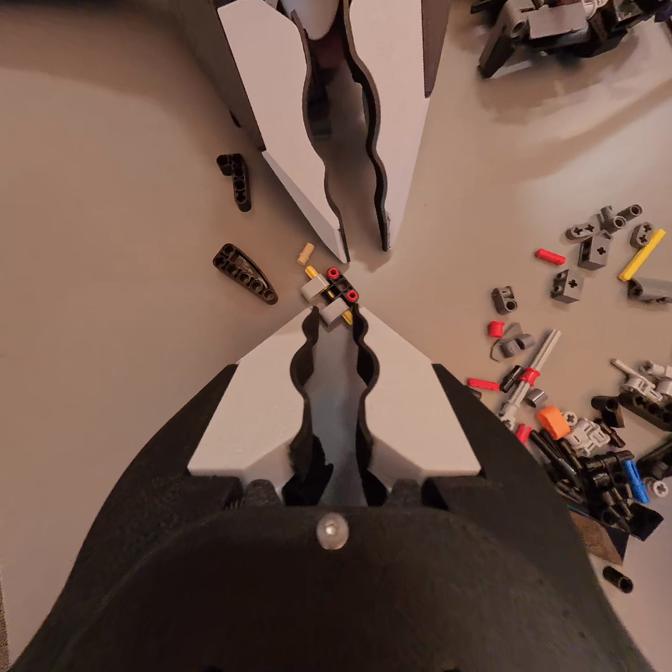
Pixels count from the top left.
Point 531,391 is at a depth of 149 mm.
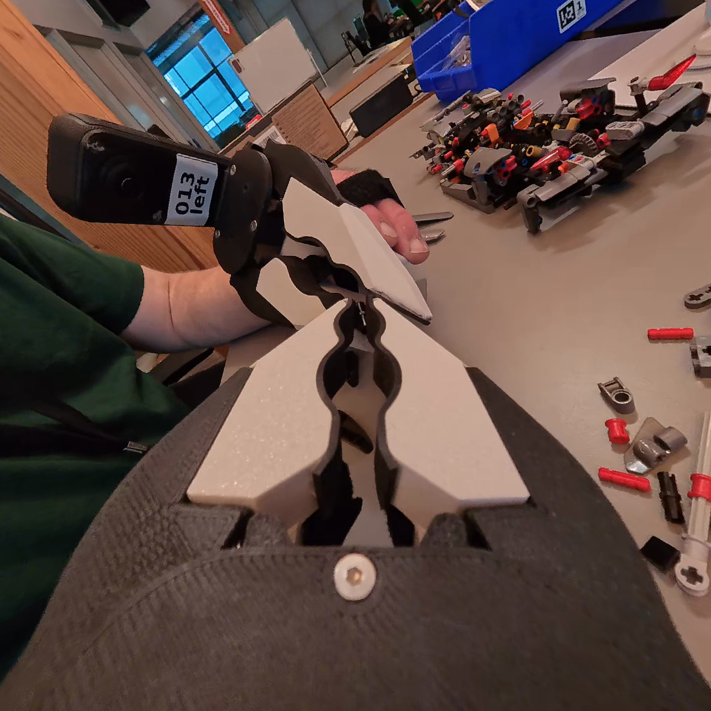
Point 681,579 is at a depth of 108 mm.
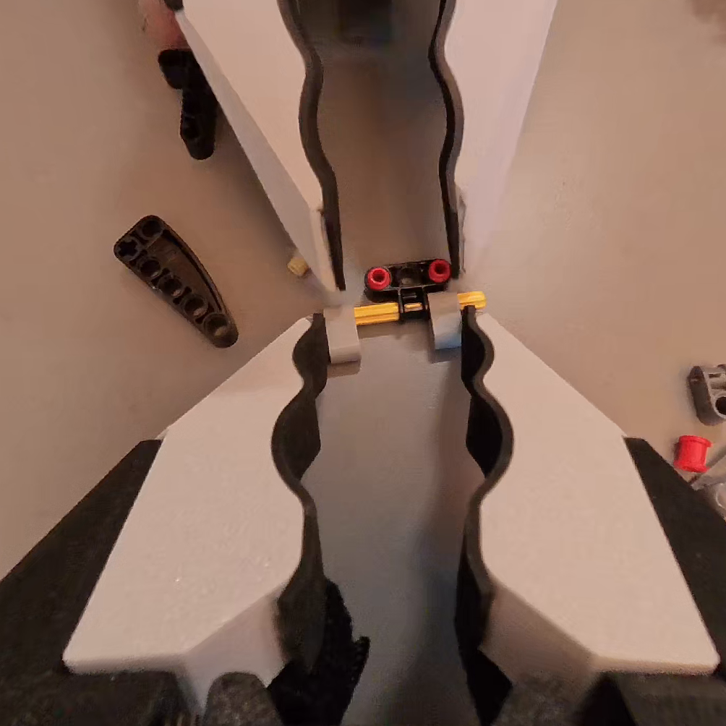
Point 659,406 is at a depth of 149 mm.
